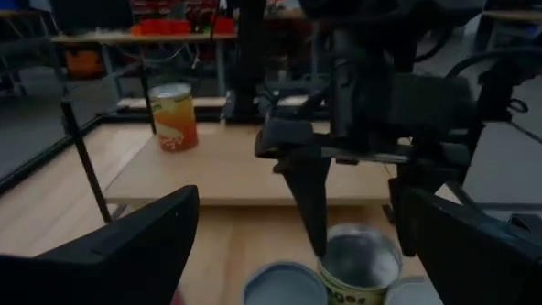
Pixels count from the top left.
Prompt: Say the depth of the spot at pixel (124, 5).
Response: 139.5 inches.

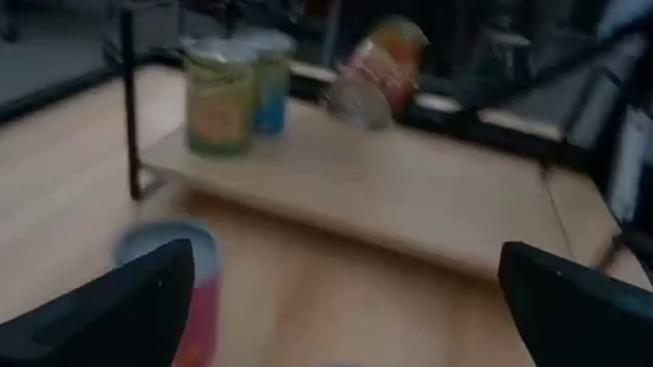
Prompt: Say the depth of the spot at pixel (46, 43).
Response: 121.5 inches.

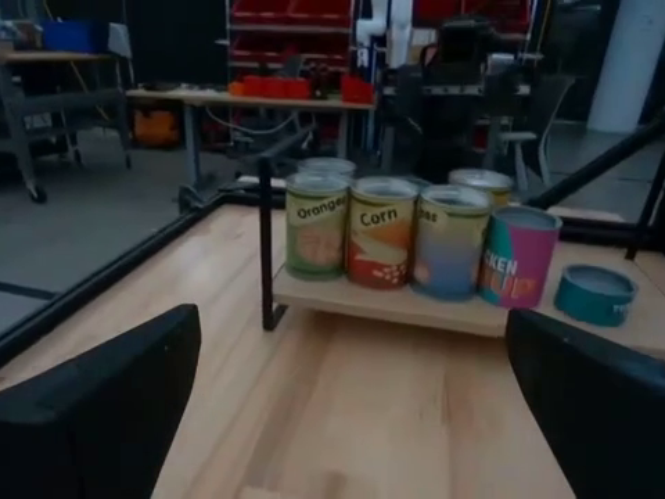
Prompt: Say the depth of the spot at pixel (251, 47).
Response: 157.3 inches.

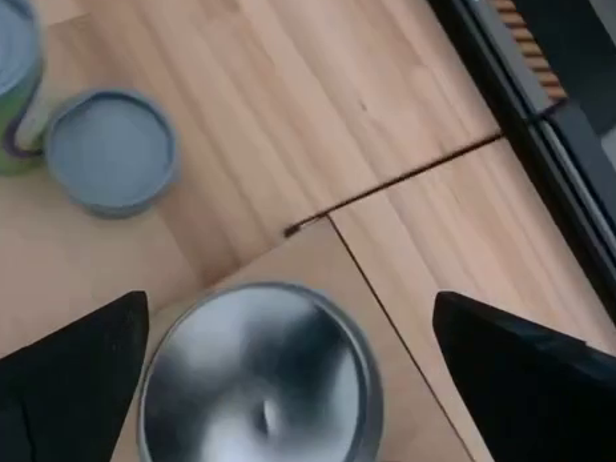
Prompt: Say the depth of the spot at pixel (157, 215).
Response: 9.6 inches.

